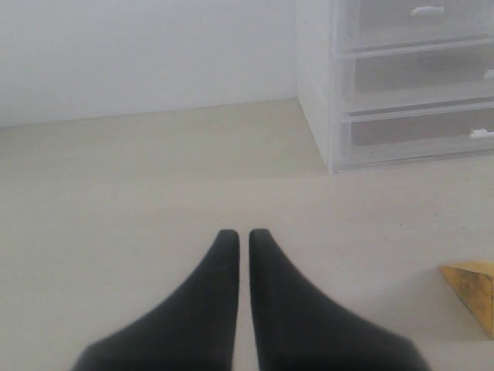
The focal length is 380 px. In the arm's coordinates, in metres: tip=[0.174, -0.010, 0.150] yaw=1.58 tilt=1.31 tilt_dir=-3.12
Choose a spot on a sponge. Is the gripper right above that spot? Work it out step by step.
Sponge: pixel (472, 285)
Where the gripper would land: below the image
Error right in the image ≈ 0.158 m
Error up in the image ≈ 0.104 m
Image right, in the arm's axes = (cos(yaw), sin(yaw)) = (cos(1.58), sin(1.58)) = (-0.009, 1.000)
Image up, in the arm's axes = (-sin(yaw), cos(yaw)) = (-1.000, -0.009)
Move = error right × image right + error up × image up = 0.158 × (-0.009, 1.000) + 0.104 × (-1.000, -0.009) = (-0.105, 0.157) m
Goal = tip + move = (0.174, -0.010) + (-0.105, 0.157) = (0.069, 0.147) m
Length of the move = √((-0.105)² + 0.157²) = 0.189 m
Lined up (within 0.02 m)? 0.189 ≥ 0.02, so no
